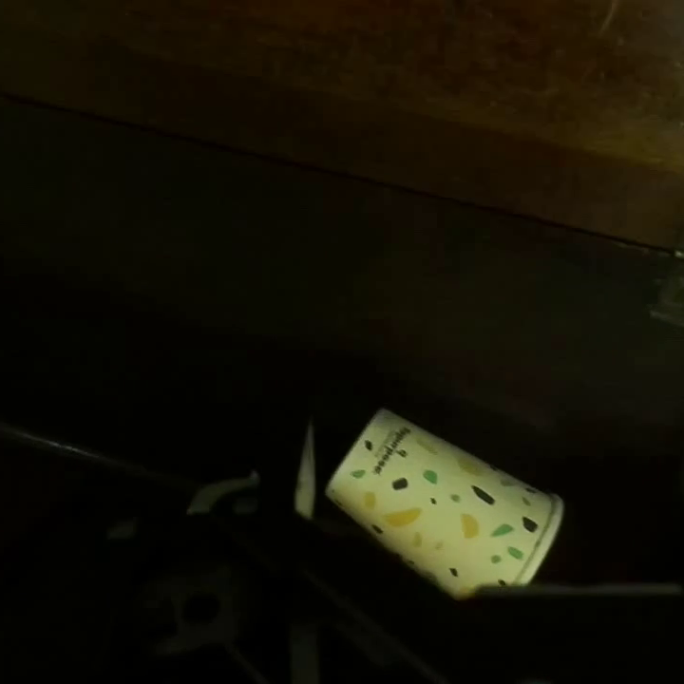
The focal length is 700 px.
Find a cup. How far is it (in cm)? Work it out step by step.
Location: (446, 507)
Opposite edges: (340, 461), (542, 564)
Size in pixels = sqrt((542 - 340)**2 + (564 - 461)**2) = 227 px
Actual size ~ 11.2 cm
Depth = focal length * actual size / size in pixels = 700 * 11.2 / 227 = 34.5 cm
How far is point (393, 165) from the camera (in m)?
0.364
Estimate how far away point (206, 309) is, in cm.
42.0
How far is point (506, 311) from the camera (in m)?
0.382
